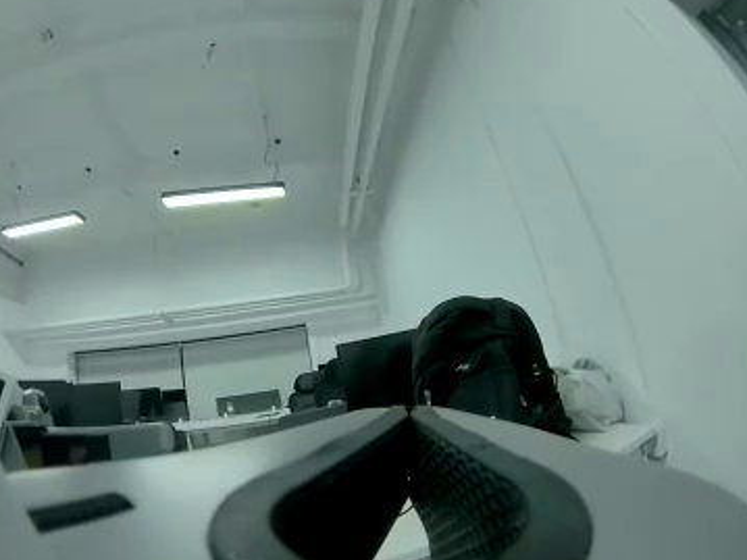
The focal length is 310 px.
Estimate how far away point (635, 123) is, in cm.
70.2
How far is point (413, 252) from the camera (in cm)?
265.6
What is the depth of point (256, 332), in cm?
370.7
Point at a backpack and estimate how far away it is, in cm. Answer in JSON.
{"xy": [487, 357], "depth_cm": 67.1}
